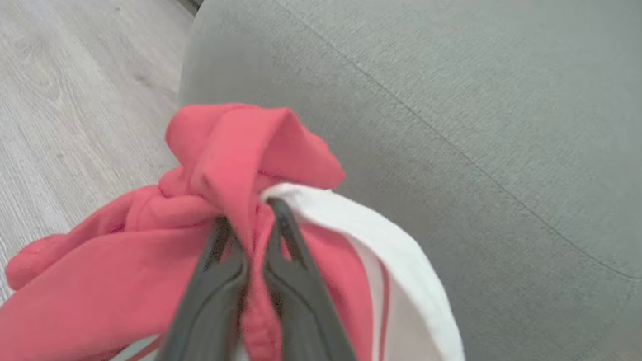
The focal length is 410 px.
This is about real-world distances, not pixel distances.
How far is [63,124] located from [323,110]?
473 millimetres

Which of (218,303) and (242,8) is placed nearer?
(218,303)

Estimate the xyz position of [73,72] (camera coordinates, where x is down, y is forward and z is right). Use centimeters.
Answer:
(-19.9, 68.3, -45.5)

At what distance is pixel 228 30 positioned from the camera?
1.468 ft

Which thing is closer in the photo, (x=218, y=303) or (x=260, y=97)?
(x=218, y=303)

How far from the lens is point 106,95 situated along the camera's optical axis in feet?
2.23

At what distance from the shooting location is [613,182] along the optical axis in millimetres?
375

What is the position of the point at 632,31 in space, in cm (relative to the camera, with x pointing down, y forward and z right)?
(-24.8, 71.0, 51.3)

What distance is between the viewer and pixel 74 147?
59.0cm

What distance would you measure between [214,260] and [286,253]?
1.6cm

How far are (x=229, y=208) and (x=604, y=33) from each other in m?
0.70

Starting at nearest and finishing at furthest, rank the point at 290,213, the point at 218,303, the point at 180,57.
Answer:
1. the point at 218,303
2. the point at 290,213
3. the point at 180,57

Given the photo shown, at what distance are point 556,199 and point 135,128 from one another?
0.60 metres

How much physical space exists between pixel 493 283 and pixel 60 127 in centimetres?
63.7

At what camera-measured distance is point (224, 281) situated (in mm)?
78

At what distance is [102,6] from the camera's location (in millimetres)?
831

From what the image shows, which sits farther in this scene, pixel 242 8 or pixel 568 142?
pixel 242 8

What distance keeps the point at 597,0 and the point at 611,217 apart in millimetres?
596

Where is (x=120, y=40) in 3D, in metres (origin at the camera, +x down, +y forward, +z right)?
(-0.291, 0.781, -0.415)

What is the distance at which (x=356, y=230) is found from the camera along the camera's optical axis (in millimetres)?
104

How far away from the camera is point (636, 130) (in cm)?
44.4

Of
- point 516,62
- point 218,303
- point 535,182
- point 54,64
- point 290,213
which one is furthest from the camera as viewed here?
point 54,64

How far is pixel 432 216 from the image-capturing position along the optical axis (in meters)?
0.37
